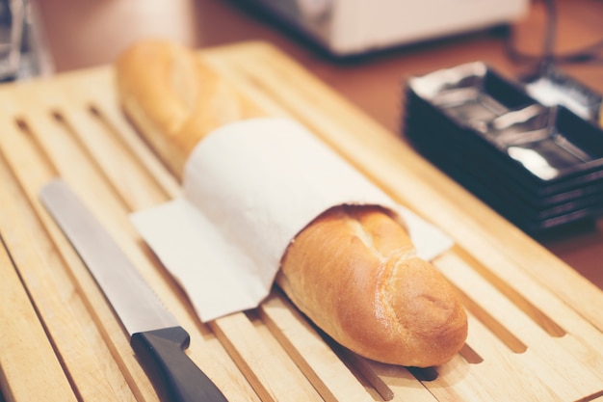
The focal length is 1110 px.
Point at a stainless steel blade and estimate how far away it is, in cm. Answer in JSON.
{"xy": [107, 262], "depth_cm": 84.1}
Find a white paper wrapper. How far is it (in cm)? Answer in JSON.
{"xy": [255, 211], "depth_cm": 84.1}
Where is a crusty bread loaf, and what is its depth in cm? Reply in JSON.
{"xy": [332, 249], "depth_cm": 79.3}
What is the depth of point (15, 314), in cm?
80.4
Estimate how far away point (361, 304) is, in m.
0.76
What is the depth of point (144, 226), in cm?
88.8
